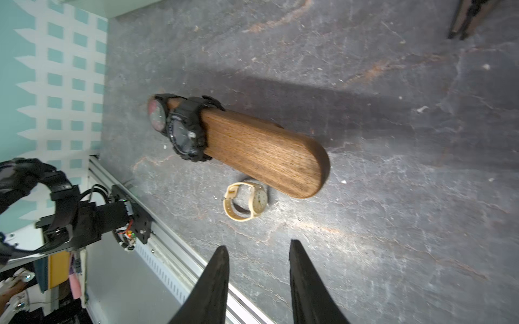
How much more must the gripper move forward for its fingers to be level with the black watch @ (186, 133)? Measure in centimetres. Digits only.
12.2
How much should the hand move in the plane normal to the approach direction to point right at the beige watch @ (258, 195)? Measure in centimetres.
right by 0.3 and down by 6.4
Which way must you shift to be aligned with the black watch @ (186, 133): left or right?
left
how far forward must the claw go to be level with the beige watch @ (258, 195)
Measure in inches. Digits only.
5.3
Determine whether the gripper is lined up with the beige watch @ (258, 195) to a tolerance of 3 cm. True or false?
false
